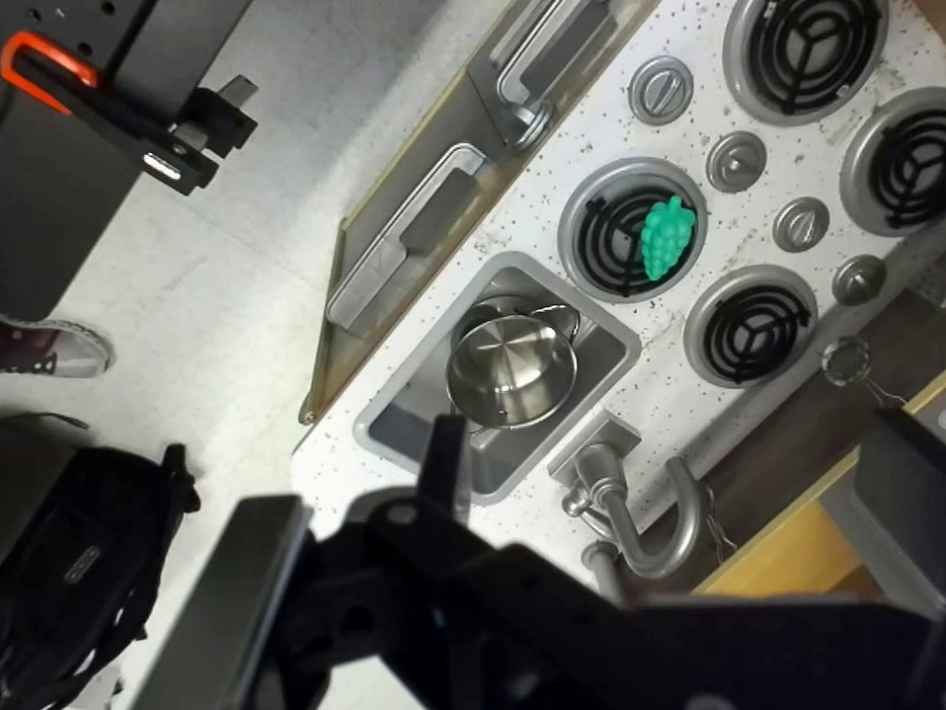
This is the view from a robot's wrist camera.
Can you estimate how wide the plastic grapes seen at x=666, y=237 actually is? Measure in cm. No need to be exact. 5 cm
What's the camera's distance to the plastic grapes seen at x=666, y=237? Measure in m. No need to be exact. 0.63 m
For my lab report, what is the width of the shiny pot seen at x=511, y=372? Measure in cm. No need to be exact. 13 cm
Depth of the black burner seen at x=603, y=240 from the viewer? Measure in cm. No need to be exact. 63 cm
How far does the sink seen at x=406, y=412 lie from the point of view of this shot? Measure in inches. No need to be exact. 28 in
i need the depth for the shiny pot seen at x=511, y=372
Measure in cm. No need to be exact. 72 cm
